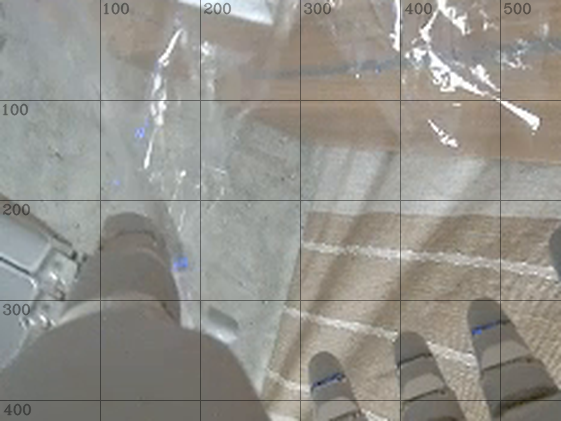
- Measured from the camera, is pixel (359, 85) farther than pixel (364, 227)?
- no
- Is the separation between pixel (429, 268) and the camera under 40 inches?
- yes
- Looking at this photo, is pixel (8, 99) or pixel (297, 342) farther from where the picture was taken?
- pixel (297, 342)
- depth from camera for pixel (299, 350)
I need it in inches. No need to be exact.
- 32 inches
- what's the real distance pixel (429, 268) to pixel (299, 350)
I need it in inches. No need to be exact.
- 10 inches
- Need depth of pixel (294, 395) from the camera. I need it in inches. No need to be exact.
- 31 inches
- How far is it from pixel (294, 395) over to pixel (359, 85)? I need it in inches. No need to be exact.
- 18 inches
